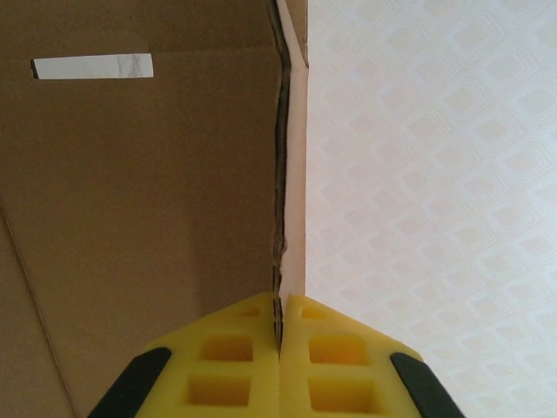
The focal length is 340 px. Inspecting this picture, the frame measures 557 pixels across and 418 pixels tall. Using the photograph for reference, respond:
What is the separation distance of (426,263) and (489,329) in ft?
0.401

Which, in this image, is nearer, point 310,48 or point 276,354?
point 276,354

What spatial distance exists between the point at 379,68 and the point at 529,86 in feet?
0.504

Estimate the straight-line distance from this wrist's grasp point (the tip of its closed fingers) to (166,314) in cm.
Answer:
6.8

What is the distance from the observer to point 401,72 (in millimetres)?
391

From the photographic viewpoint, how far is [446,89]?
379 mm

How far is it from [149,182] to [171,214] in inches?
0.55

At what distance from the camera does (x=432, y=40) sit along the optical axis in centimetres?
36.8

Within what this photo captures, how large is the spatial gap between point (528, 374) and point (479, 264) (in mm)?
171

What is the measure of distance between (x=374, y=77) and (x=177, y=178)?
0.356m

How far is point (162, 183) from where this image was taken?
0.393 feet

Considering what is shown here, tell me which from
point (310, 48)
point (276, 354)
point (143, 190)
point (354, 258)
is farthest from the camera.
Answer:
point (354, 258)

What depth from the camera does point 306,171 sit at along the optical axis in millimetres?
481

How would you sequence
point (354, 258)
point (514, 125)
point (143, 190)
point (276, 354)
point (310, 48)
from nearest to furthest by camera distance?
point (276, 354) → point (143, 190) → point (514, 125) → point (310, 48) → point (354, 258)

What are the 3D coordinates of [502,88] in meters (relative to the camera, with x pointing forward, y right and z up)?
(0.357, 0.239, 0.126)

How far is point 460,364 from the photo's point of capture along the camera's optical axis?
48.6 centimetres

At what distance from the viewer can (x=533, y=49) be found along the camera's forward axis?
1.105ft

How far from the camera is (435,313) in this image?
474 millimetres

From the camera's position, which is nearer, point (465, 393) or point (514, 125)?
point (514, 125)

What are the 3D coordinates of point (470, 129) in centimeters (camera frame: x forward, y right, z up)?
(38.2, 21.8, 8.8)

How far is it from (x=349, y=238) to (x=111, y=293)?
385mm

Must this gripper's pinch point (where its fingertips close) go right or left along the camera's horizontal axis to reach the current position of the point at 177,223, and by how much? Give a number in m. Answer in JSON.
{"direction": "left", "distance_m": 0.037}

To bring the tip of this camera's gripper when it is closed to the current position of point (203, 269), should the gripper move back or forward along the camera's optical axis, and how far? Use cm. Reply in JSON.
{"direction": "forward", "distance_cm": 3.3}

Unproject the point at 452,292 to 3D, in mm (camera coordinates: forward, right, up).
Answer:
(454, 236, -114)

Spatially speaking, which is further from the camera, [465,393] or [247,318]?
[465,393]

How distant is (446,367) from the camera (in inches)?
19.56

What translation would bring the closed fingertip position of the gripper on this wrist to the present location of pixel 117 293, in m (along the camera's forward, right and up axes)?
(0.050, -0.070, -0.007)
